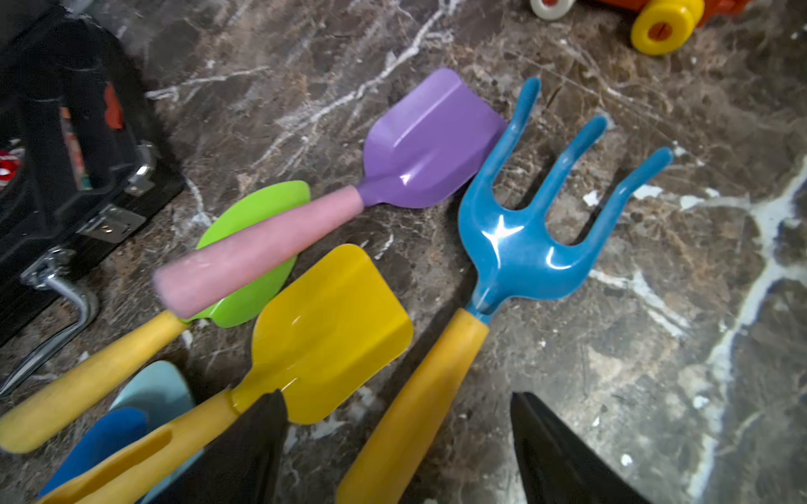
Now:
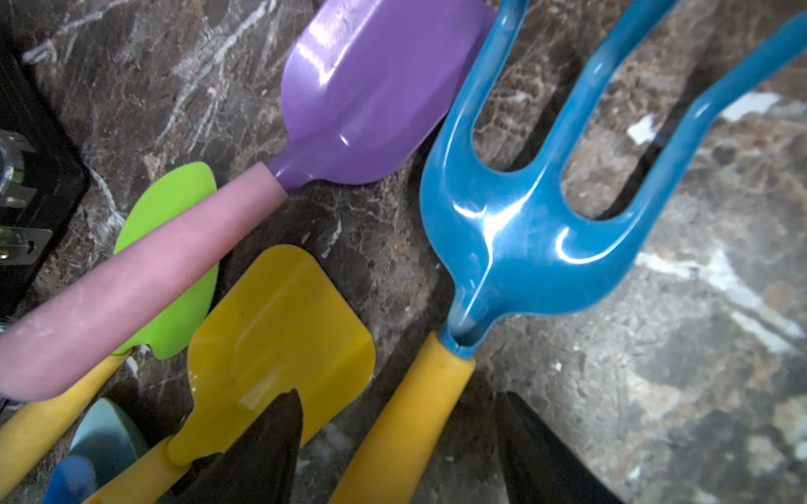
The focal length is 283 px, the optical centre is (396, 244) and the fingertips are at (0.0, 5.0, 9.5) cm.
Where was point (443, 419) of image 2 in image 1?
[467, 365]
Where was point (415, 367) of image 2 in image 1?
[448, 328]
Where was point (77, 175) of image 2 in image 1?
[180, 180]
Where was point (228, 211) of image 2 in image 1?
[328, 210]
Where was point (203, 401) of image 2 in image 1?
[265, 358]
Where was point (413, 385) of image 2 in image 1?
[446, 340]
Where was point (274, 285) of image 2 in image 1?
[338, 273]
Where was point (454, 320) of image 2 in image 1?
[477, 297]
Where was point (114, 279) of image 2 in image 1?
[253, 238]
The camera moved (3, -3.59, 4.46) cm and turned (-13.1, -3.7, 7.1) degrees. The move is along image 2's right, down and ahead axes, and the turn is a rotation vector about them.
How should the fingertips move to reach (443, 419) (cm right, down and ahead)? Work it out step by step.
In image 1: (467, 365)
Lens distortion: small
With the camera's turn undone = (467, 365) rotated by (13.1, 3.7, -7.1) degrees = (492, 286)
Shift in y = 286 - 419 = -133 px
Pixels from centre = 286 - 244 = 42 px
Depth = (focal length * move down - pixels from centre * move ahead) / shift = (283 * (-3.59) - 42 * 4.46) / (-133) = (-1015.97 - 187.32) / (-133) = -1203.29 / (-133) = 9.0 cm
Right of the camera: about 1.5 cm
Down from the camera: about 5.2 cm
From the fingertips = (right, down, depth) - fingertips = (1.5, 5.2, 9.0) - (0.0, 5.0, 9.5) = (1.5, 0.2, -0.5) cm
Between the fingers? yes
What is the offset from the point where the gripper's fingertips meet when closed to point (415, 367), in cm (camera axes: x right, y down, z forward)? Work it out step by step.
In image 1: (448, 328)
Lens distortion: small
With the camera's turn undone = (448, 328) rotated by (13.1, 3.7, -7.1) degrees = (471, 254)
Shift in y = 254 - 367 = -113 px
Pixels from centre = 254 - 244 = 10 px
Depth = (focal length * move down - pixels from centre * move ahead) / shift = (283 * (-3.59) - 10 * 4.46) / (-113) = (-1015.97 - 44.6) / (-113) = -1060.57 / (-113) = 9.4 cm
Right of the camera: about 0.6 cm
Down from the camera: about 3.8 cm
From the fingertips = (right, down, depth) - fingertips = (0.6, 3.8, 9.4) - (0.0, 5.0, 9.5) = (0.6, -1.2, -0.1) cm
Between the fingers? maybe
